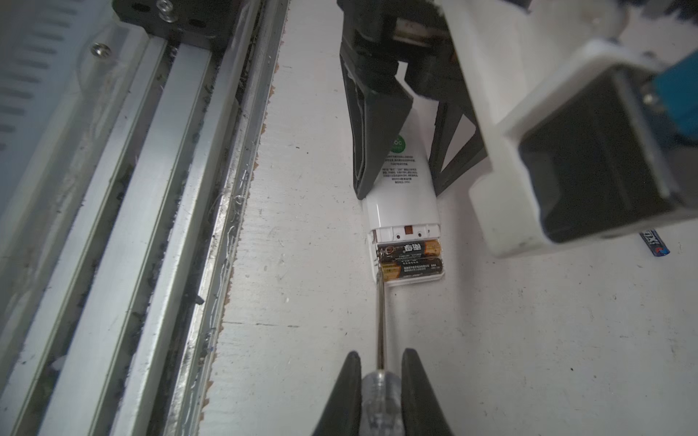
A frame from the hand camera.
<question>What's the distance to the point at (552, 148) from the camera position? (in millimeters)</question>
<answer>62 mm</answer>
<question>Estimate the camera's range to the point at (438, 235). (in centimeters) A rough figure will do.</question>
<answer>17 cm</answer>
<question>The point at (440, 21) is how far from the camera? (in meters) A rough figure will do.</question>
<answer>0.09 m</answer>
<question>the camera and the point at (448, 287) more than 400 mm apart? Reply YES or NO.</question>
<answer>NO</answer>
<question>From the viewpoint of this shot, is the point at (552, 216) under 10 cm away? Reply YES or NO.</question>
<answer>YES</answer>
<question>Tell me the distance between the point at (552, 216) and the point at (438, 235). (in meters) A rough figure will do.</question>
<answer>0.11 m</answer>
